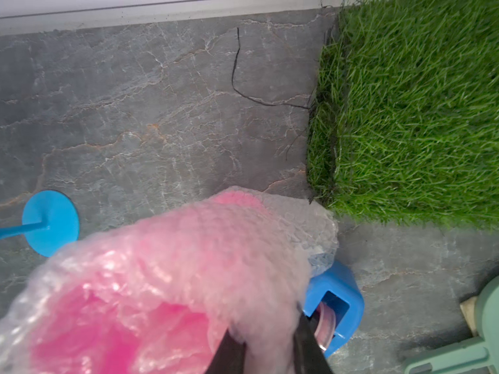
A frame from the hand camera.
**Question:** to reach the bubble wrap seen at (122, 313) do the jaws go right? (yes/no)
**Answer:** no

